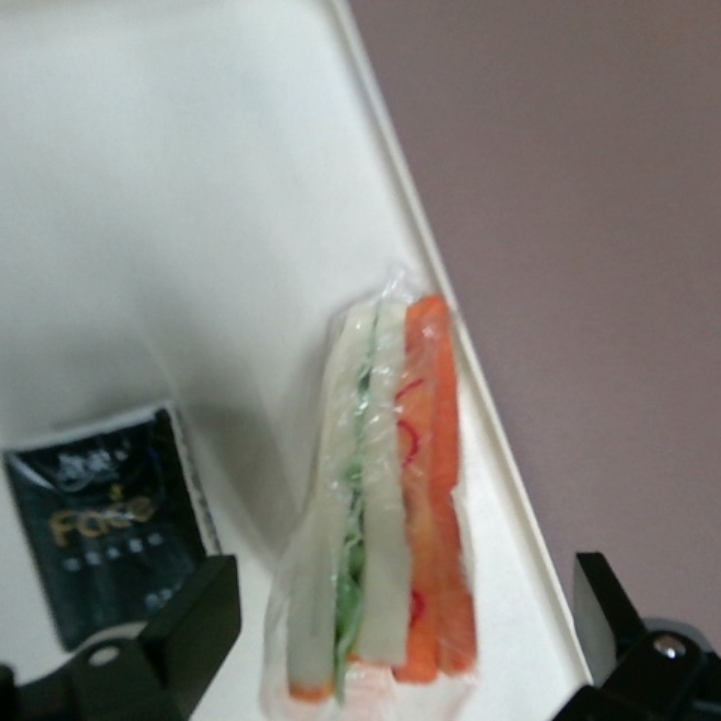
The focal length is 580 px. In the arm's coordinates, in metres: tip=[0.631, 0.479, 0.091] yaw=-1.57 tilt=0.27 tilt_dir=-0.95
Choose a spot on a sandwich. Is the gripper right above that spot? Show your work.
Sandwich: pixel (400, 588)
Going straight down, the gripper lands at: (397, 532)
Gap right in the image ≈ 0.000 m
Gap up in the image ≈ -0.016 m
Image right, in the arm's axes = (cos(yaw), sin(yaw)) = (cos(-1.57), sin(-1.57)) = (0.001, -1.000)
Image up, in the arm's axes = (-sin(yaw), cos(yaw)) = (1.000, 0.001)
Move = gap right × image right + gap up × image up = 0.000 × (0.001, -1.000) + (-0.016) × (1.000, 0.001) = (-0.016, 0.000) m
Target = tip + move = (0.631, 0.479) + (-0.016, 0.000) = (0.615, 0.479) m
Distance to move = √((-0.016)² + 0.000²) = 0.016 m
Lined up (within 0.02 m)? 0.016 < 0.02, so yes
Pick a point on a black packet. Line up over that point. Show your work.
Black packet: pixel (105, 520)
Going straight down, the gripper lands at: (397, 532)
Gap right in the image ≈ -0.097 m
Gap up in the image ≈ 0.001 m
Image right, in the arm's axes = (cos(yaw), sin(yaw)) = (cos(-1.57), sin(-1.57)) = (0.001, -1.000)
Image up, in the arm's axes = (-sin(yaw), cos(yaw)) = (1.000, 0.001)
Move = gap right × image right + gap up × image up = -0.097 × (0.001, -1.000) + 0.001 × (1.000, 0.001) = (0.001, 0.097) m
Target = tip + move = (0.631, 0.479) + (0.001, 0.097) = (0.632, 0.576) m
Distance to move = √(0.001² + 0.097²) = 0.097 m
Lined up before the move (within 0.02 m)? 0.097 ≥ 0.02, so no
